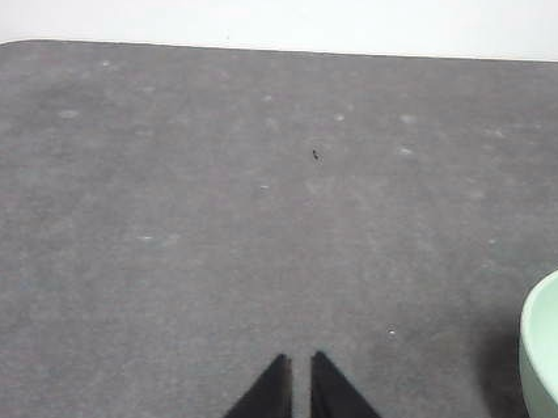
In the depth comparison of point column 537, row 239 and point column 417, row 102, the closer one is point column 537, row 239.
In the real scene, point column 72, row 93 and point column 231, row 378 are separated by 39.1 centimetres, point to point.
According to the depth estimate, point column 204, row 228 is 38.3 centimetres from the camera.
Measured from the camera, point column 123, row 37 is 71.3 centimetres away.
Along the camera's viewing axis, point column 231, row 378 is 27.4 centimetres out.
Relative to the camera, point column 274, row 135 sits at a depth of 51.2 centimetres.
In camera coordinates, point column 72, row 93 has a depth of 57.3 centimetres.
